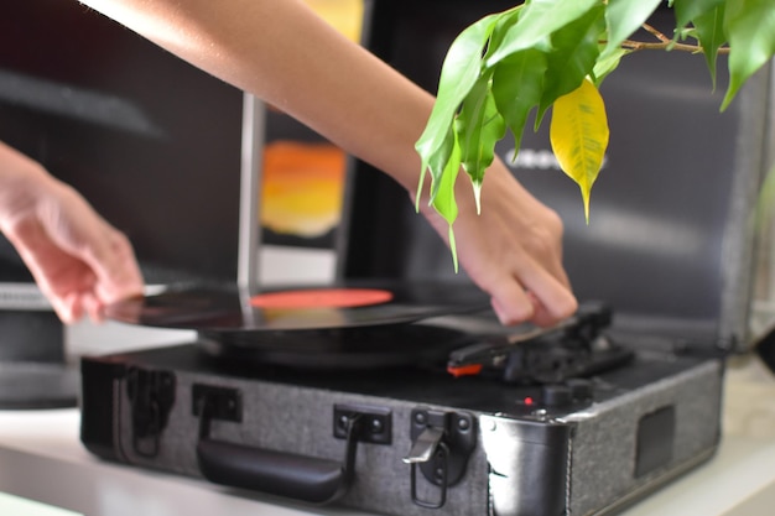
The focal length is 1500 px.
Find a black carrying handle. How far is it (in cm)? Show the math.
Position in the image: (275, 467)
Opposite edges: (197, 455), (352, 478)
Apparent size = sqrt((352 - 197)^2 + (478 - 455)^2) = 157 px
True size ≈ 10.1 cm
Distance from the camera = focal length * true size / apparent size = 1500 * 10.1 / 157 = 96.5 cm
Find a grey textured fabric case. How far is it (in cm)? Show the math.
Position in the image: (379, 483)
Opposite edges: (87, 418), (716, 443)
Apparent size = sqrt((716 - 87)^2 + (443 - 418)^2) = 629 px
True size ≈ 40.8 cm
Distance from the camera = focal length * true size / apparent size = 1500 * 40.8 / 629 = 97.3 cm
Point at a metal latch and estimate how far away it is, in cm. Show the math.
Position in the image: (440, 451)
Opposite edges: (427, 507), (447, 412)
Apparent size = sqrt((447 - 427)^2 + (507 - 412)^2) = 97 px
True size ≈ 5.9 cm
Distance from the camera = focal length * true size / apparent size = 1500 * 5.9 / 97 = 91.2 cm
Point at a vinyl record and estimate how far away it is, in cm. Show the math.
Position in the image: (298, 307)
Opposite edges: (105, 314), (488, 300)
Apparent size = sqrt((488 - 105)^2 + (314 - 300)^2) = 383 px
True size ≈ 28.0 cm
Distance from the camera = focal length * true size / apparent size = 1500 * 28.0 / 383 = 109.7 cm
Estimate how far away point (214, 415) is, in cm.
102.0
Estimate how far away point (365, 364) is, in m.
1.018
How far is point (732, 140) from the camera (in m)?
1.313
